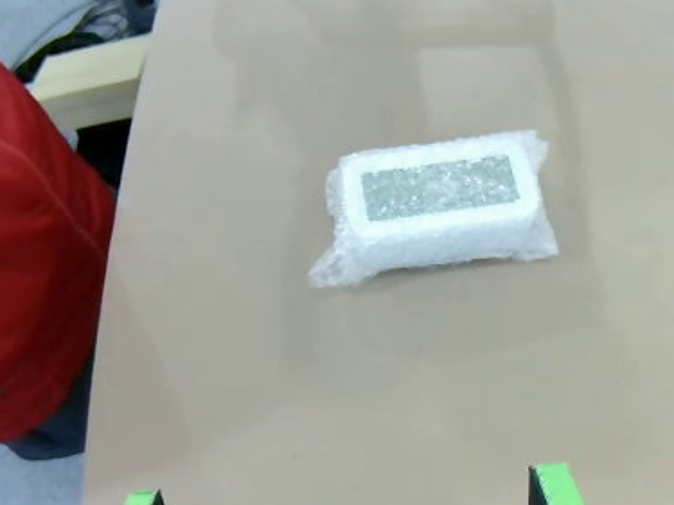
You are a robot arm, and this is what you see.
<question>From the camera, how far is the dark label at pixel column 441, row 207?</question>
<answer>44.6 centimeters</answer>
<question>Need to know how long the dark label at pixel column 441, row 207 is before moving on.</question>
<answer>10.8 centimeters</answer>
